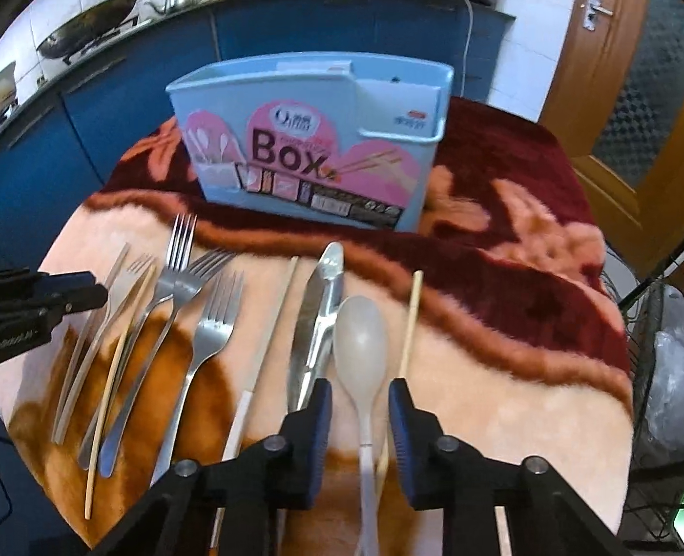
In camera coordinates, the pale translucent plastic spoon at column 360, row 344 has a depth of 15.3 centimeters.
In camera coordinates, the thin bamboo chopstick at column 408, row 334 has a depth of 15.9 centimeters.
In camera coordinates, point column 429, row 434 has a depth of 8.1 centimeters.
